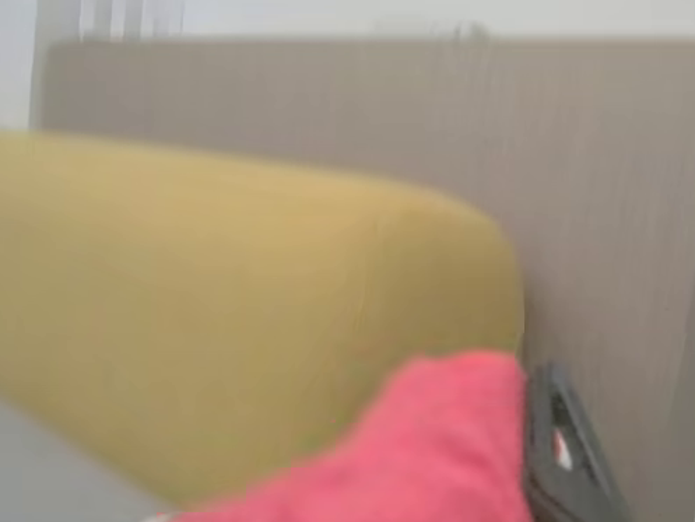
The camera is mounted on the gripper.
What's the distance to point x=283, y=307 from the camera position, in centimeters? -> 66.8 cm
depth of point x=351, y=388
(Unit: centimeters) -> 63.4 cm
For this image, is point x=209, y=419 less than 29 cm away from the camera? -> no
